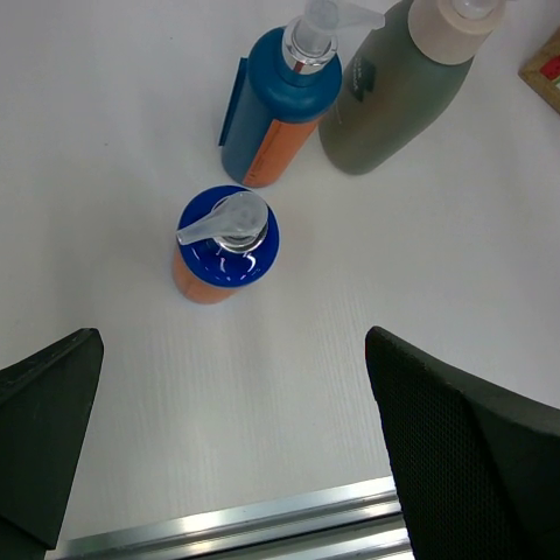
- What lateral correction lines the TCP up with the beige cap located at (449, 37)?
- Right 12.0 centimetres.
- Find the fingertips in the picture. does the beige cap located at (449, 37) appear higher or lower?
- Higher.
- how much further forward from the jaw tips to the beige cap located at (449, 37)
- About 18.1 centimetres.
